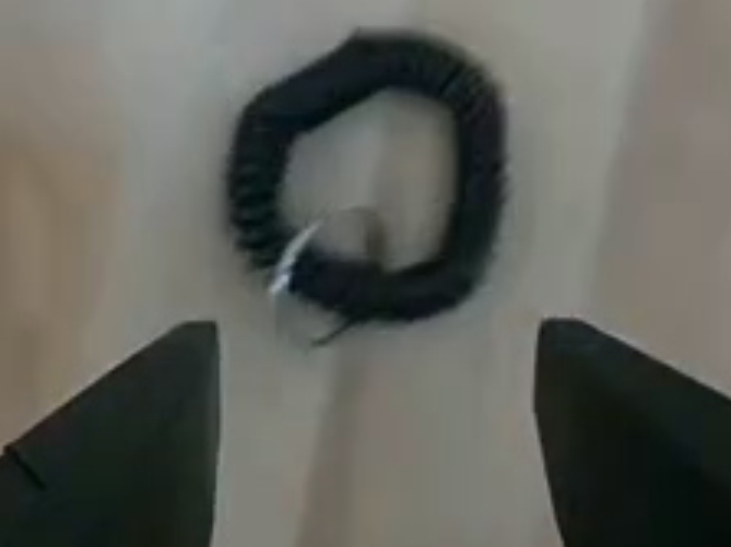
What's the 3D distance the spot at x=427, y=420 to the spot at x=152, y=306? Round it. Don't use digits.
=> Six centimetres.
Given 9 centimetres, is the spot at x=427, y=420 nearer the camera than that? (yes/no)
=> No.
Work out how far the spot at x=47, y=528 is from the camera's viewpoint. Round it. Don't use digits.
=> Six centimetres.
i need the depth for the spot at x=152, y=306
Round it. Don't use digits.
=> Seventeen centimetres.
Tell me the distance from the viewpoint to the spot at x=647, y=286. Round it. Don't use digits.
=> Twenty-one centimetres.
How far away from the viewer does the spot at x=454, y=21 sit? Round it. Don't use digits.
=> Nineteen centimetres.
